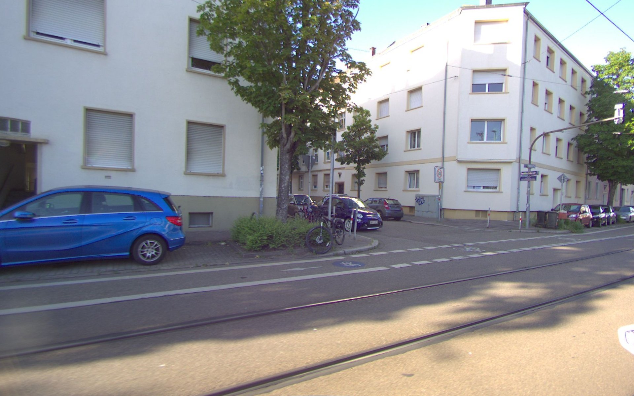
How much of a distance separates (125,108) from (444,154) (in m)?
20.0

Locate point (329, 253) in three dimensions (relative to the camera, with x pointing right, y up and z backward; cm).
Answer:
(25, -130, -824)

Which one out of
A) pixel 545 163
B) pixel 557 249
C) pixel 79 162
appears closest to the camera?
pixel 79 162

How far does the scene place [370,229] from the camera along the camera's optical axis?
13.7 m

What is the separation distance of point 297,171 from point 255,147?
32.7 metres

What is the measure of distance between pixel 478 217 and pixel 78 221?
21555 millimetres

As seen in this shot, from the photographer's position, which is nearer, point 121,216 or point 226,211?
point 121,216

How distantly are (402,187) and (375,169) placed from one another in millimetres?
3945

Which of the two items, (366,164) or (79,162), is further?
(366,164)

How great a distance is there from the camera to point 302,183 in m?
42.8

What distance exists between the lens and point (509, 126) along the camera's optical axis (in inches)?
844

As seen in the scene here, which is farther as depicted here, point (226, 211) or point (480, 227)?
point (480, 227)

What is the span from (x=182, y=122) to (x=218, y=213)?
3043 millimetres

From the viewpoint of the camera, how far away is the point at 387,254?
7960mm

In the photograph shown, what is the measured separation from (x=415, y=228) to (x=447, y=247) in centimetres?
530

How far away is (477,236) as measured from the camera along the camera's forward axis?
12.1 metres

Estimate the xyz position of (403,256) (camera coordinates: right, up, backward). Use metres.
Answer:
(2.05, -1.32, -7.99)

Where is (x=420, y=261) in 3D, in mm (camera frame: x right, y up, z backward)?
(2303, -1335, -7378)

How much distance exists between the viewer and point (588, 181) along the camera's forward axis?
117ft

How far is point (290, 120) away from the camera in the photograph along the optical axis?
29.6 feet

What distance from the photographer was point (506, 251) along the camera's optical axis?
360 inches

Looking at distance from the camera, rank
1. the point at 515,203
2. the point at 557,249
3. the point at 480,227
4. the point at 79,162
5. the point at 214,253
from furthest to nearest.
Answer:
the point at 515,203, the point at 480,227, the point at 557,249, the point at 79,162, the point at 214,253

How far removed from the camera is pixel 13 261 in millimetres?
6185
